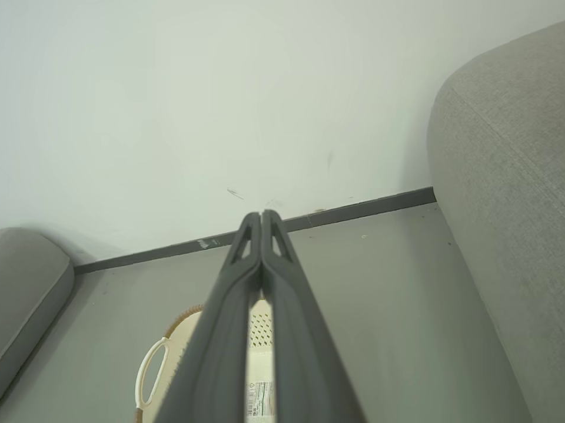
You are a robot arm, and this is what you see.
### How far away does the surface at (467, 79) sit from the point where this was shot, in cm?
38.3 cm

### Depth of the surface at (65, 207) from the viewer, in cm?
84.1 cm

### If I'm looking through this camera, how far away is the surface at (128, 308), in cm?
83.4 cm

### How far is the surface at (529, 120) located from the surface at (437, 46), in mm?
255 mm

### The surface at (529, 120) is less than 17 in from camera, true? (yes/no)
yes

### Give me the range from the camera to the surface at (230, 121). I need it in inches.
23.3 in

